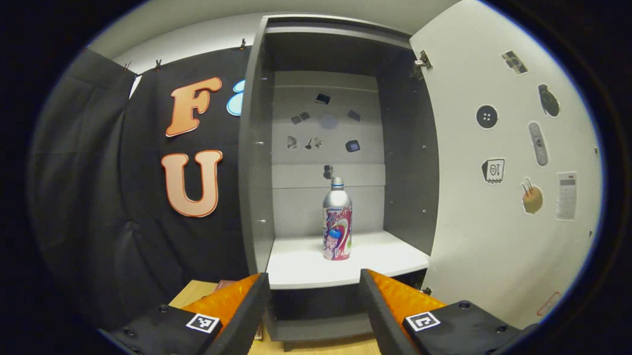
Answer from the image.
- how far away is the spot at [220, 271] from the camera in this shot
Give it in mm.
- 721 millimetres.
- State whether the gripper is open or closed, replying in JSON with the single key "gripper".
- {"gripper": "open"}
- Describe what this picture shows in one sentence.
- A gripper with orange-and-black fingers faces an open cabinet with a silver and pink bottle on its white shelf, stickers on its back panel and open white door, and a black cloth with the letters F and U to the left.
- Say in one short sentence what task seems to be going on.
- The gripper seems to be reaching to pick up the bottle from the cabinet, or to have just placed it there.
